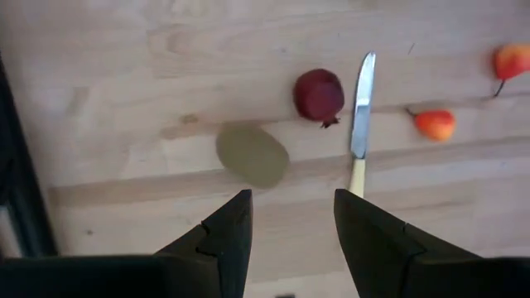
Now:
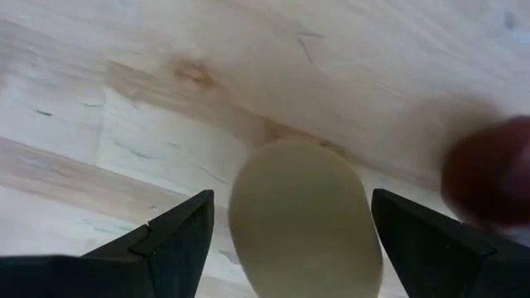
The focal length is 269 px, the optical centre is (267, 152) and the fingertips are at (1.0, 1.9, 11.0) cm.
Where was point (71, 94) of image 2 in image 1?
[150, 148]
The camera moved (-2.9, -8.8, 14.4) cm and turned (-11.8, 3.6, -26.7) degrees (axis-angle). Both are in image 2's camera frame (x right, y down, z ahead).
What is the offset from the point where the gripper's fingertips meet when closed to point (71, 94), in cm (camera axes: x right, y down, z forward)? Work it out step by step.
In image 1: (150, 148)
Lens distortion: small
With the camera's turn undone = (150, 148) rotated by (11.8, -3.6, 26.7) degrees = (153, 32)
Parallax in x = 153 - 71 = 82 px
Pixels from centre = 153 - 267 = -114 px
Depth = (focal length · move right - pixels from centre · move ahead) / parallax = (269 · (-2.9) - (-114) · 14.4) / 82 = (-780.1 - (-1641.6)) / 82 = 861.5 / 82 = 10.5 cm
Right of the camera = (x - centre x) · depth / focal length = (71 - 267) · 10.5 / 269 = -7.7 cm
Down from the camera = (y - centre y) · depth / focal length = (94 - 152) · 10.5 / 269 = -2.3 cm
From the fingertips = (right, down, depth) - fingertips = (-7.7, -2.3, 10.5) - (1.0, 1.9, 11.0) = (-8.7, -4.2, -0.5) cm
Would the fingertips close on that exact spot? no
